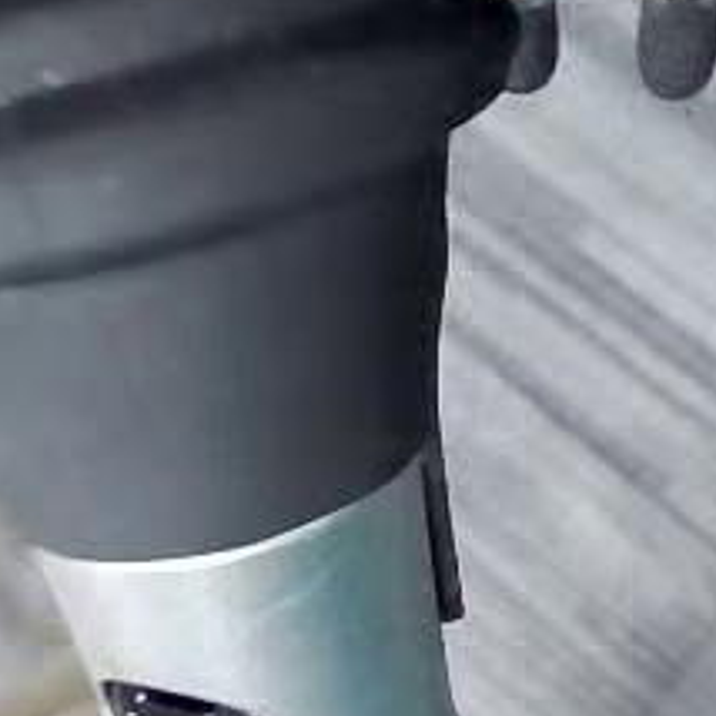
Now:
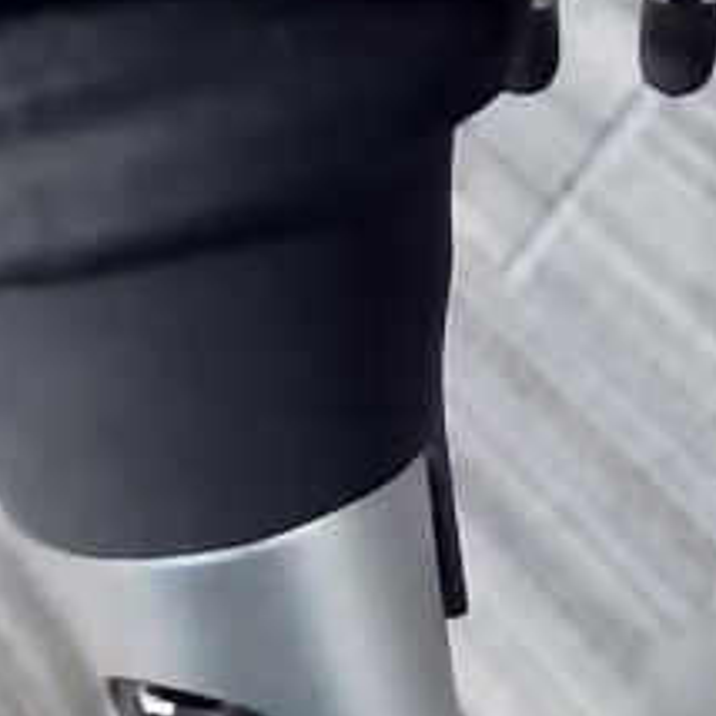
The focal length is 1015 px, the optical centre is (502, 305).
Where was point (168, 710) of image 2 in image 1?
on the gripper
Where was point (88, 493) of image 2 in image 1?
on the gripper
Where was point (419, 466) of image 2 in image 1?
on the gripper
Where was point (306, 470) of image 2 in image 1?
on the gripper
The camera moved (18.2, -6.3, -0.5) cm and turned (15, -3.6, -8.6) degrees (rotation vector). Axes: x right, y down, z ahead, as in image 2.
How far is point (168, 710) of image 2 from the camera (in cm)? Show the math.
In image 1: it moves with the camera, so can't triangulate
Depth ≈ 6.8 cm
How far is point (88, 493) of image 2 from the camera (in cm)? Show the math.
In image 1: it moves with the camera, so can't triangulate
Depth ≈ 6.2 cm
